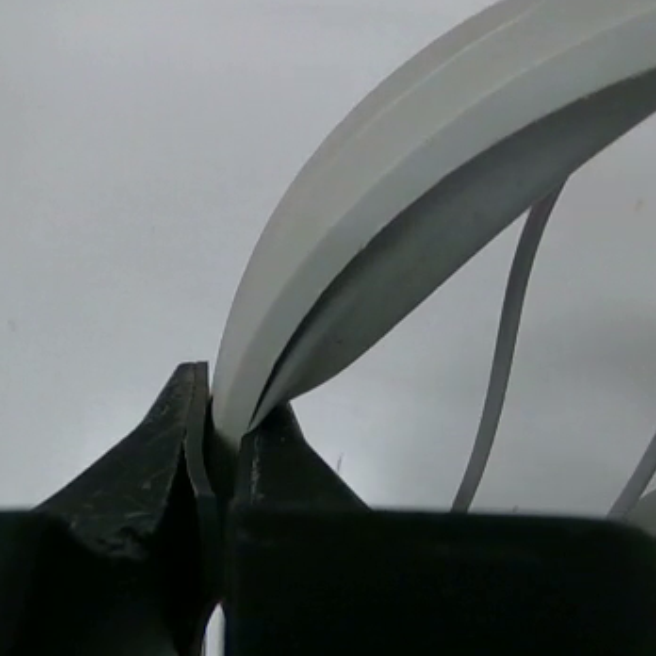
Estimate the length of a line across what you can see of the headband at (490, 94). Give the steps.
Actual size ~ 2.7 cm
Endpoints: (449, 31), (551, 189)
Apparent size = sqrt((551 - 449)**2 + (189 - 31)**2) = 188 px
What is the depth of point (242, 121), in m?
0.454
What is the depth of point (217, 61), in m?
0.471
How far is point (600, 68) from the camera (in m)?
0.088
